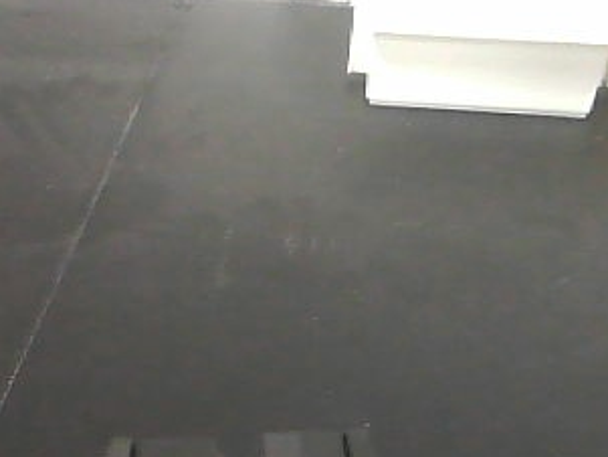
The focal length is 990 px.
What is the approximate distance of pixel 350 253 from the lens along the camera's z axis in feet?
1.482

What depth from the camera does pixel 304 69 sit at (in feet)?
2.113

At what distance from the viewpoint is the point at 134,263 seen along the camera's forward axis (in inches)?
17.05

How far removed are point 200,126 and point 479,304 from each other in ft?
0.689

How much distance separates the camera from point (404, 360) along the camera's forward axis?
38.6cm

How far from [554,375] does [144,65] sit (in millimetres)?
354

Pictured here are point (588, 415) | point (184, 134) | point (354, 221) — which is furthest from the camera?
point (184, 134)

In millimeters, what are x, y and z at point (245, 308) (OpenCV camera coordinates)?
(-24, 33, 409)

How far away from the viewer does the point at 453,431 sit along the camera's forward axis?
353 mm

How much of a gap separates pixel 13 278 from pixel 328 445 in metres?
0.339

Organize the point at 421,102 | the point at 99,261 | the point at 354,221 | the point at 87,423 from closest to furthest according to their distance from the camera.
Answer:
the point at 87,423, the point at 99,261, the point at 354,221, the point at 421,102

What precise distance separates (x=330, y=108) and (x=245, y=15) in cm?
17.4

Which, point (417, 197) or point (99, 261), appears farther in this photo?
point (417, 197)

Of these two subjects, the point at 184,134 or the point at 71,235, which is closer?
the point at 71,235

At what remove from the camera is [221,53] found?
0.658m

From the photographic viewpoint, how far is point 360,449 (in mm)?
104

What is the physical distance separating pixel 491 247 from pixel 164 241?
150 millimetres

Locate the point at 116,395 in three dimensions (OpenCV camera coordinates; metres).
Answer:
(-0.068, 0.061, 0.356)

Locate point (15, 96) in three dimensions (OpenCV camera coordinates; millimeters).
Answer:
(-170, -78, 582)

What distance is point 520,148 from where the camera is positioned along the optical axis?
1.833 ft

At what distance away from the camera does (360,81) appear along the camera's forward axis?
2.068ft

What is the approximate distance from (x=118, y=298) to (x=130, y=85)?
231mm

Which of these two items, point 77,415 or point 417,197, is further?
point 417,197
